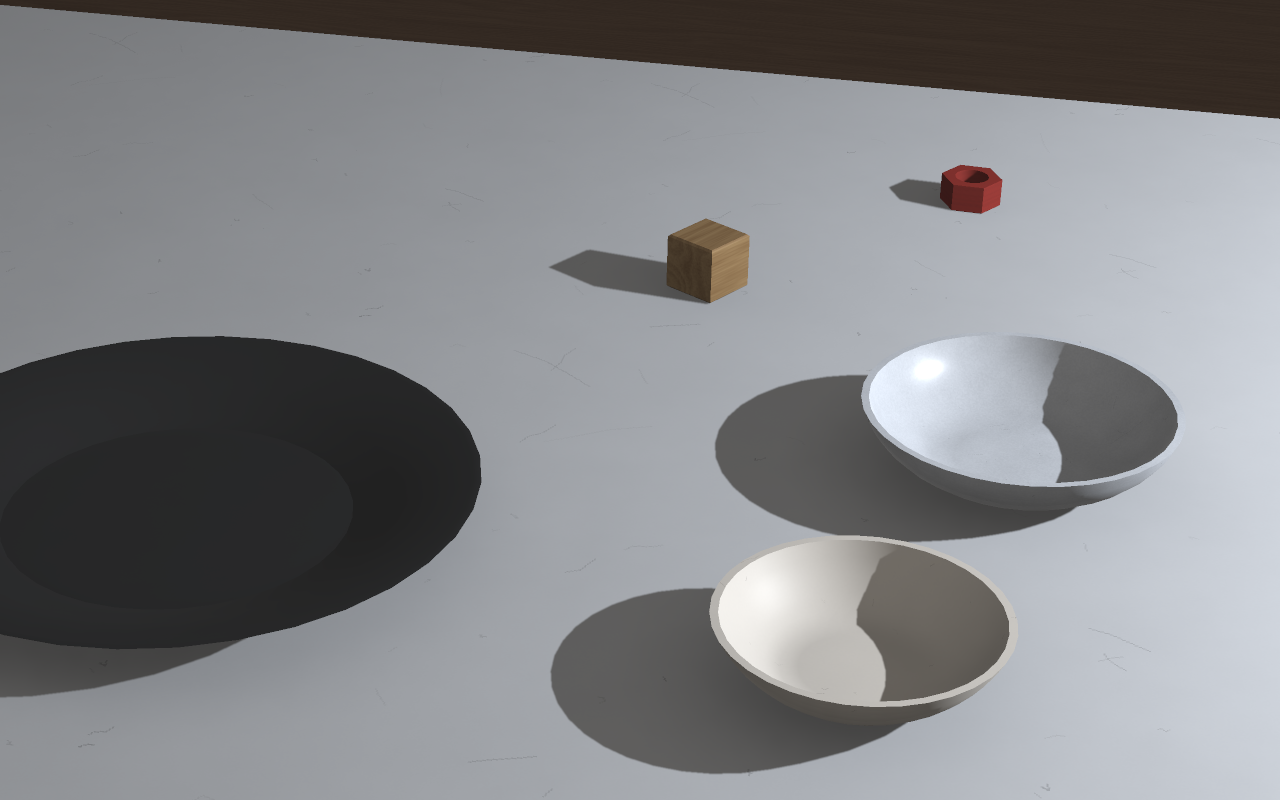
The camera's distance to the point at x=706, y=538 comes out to 929mm.
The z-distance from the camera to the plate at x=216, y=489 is 945mm.
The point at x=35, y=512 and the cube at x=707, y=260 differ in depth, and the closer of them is the point at x=35, y=512.
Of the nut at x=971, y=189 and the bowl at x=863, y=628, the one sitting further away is the nut.
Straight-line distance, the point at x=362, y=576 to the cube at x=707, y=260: 284mm.
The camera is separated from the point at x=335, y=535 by 918mm.
